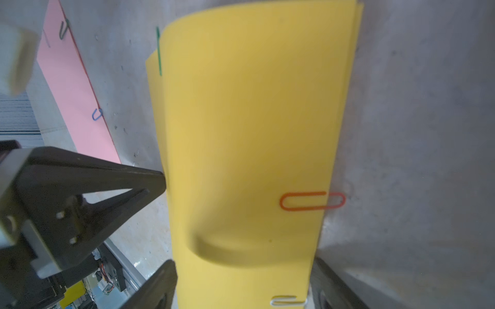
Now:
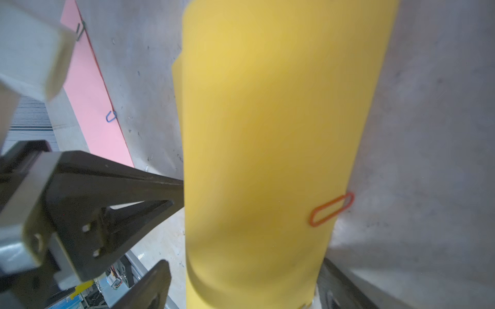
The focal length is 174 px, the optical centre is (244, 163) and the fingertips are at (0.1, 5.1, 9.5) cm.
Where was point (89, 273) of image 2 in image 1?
[68, 261]
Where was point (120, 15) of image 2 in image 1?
[103, 12]
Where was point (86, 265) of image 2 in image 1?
[64, 253]
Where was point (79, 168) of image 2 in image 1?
[50, 160]
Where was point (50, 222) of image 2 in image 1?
[24, 211]
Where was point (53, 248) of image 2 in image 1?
[29, 236]
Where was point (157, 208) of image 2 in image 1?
[133, 198]
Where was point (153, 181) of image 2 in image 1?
[126, 171]
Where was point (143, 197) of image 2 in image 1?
[116, 185]
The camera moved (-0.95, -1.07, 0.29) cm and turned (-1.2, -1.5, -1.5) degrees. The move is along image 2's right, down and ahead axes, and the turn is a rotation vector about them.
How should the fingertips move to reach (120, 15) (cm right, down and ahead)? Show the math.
Same point in image 1: (103, 12)
Lens distortion: small, but non-square pixels can throw off triangulation
Depth: about 13.9 cm
Right of the camera: about -9.9 cm
Down from the camera: about -11.1 cm
From the fingertips = (right, down, depth) - fingertips = (-9.9, -11.1, 13.9) - (0.1, 5.1, 9.5) = (-10.0, -16.2, 4.4) cm
Between the fingers? no
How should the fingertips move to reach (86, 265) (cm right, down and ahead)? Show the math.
Same point in image 1: (64, 253)
Lens distortion: small
Without the rotation = (64, 253) rotated by (1.2, 1.5, 1.5) degrees = (73, 242)
Parallax in y = 242 - 265 = -23 px
Pixels from centre = 242 - 163 = 79 px
Depth = (focal length * move down - pixels from centre * move ahead) / parallax = (174 * (-1.07) - 79 * 0.29) / (-23) = (-186.18 - 22.91) / (-23) = -209.09 / (-23) = 9.1 cm
Right of the camera: about -8.3 cm
Down from the camera: about 5.0 cm
From the fingertips = (right, down, depth) - fingertips = (-8.3, 5.0, 9.1) - (0.1, 5.1, 9.5) = (-8.4, -0.1, -0.4) cm
Between the fingers? no
